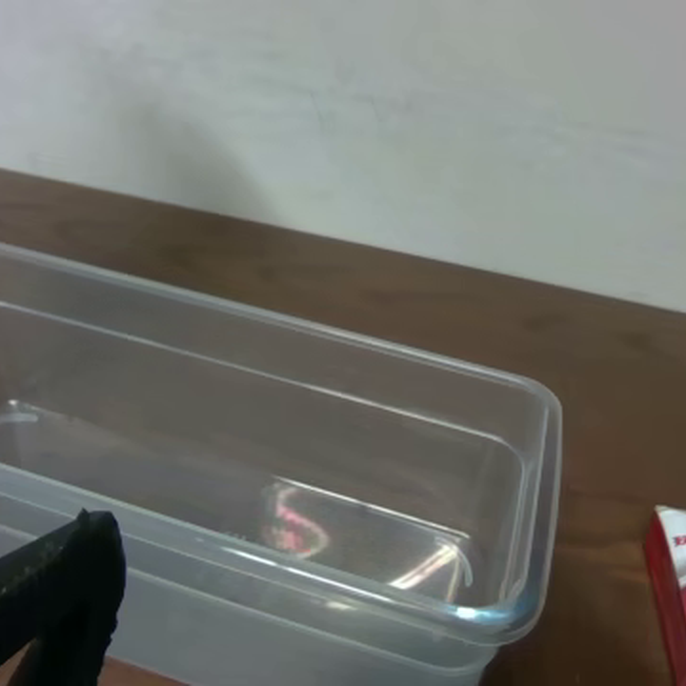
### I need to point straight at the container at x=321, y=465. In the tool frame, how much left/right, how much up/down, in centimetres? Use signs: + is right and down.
[-6.1, 13.7]

